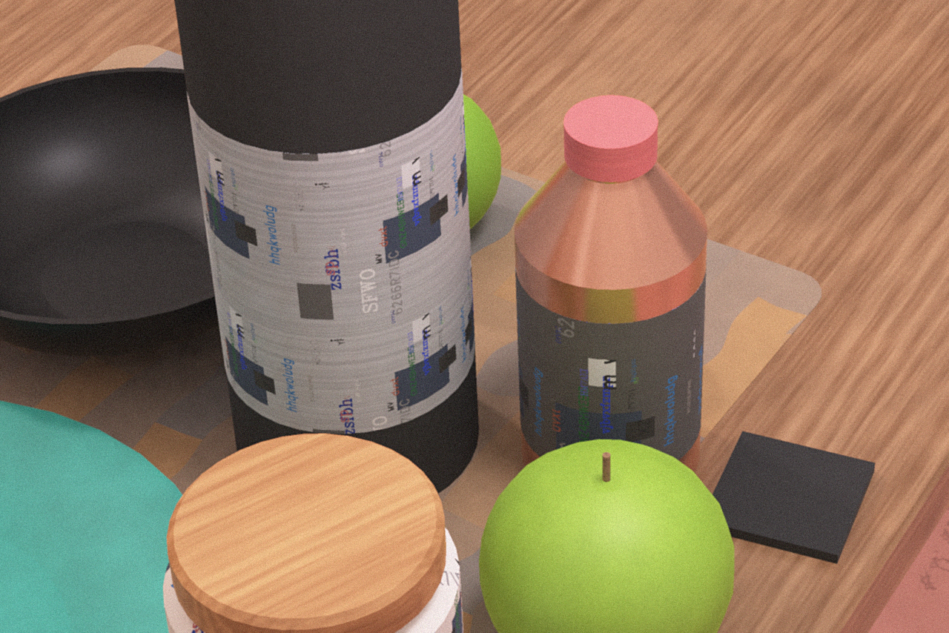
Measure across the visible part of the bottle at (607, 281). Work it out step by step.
Physical size ≈ 6.3 cm
Endpoints: (515, 279), (705, 285)
Size in pixels = √((705 − 515)² + (285 − 279)²) = 190 px
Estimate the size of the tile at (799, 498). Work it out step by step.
Physical size ≈ 4.9 cm
Endpoints: (720, 478), (856, 513)
Size in pixels = √((856 − 720)² + (513 − 478)²) = 140 px
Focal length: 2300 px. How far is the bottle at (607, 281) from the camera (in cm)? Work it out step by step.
Distance from the camera = focal length × physical size / size in pixels = 2300 × 6.3 / 190 = 76.3 cm
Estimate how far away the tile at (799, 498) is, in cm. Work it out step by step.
Distance from the camera = focal length × physical size / size in pixels = 2300 × 4.9 / 140 = 80.5 cm
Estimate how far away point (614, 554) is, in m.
0.686
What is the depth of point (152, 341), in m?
0.832
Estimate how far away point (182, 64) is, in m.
1.029
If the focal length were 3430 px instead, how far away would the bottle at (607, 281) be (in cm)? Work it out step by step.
Distance from the camera = focal length × physical size / size in pixels = 3430 × 6.3 / 190 = 113.7 cm
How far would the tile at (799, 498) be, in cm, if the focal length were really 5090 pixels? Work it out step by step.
Distance from the camera = focal length × physical size / size in pixels = 5090 × 4.9 / 140 = 178.2 cm
